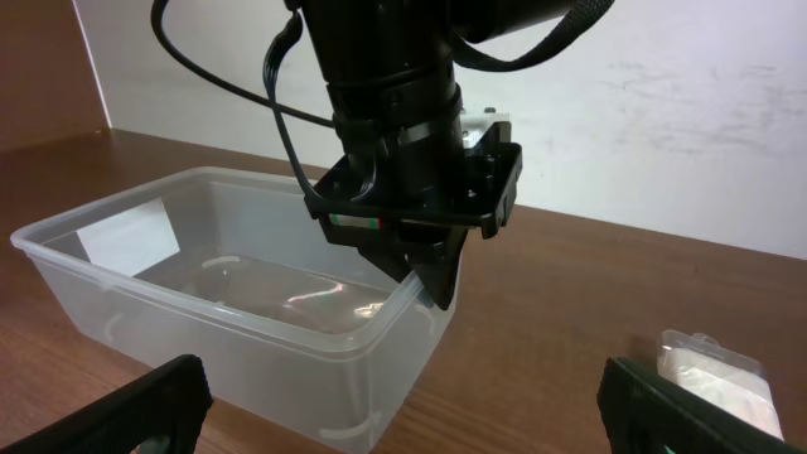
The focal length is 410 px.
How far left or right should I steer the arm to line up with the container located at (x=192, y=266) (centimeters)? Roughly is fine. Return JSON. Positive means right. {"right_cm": -22}
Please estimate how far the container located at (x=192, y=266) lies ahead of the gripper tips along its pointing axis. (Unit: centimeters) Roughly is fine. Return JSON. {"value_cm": 31}
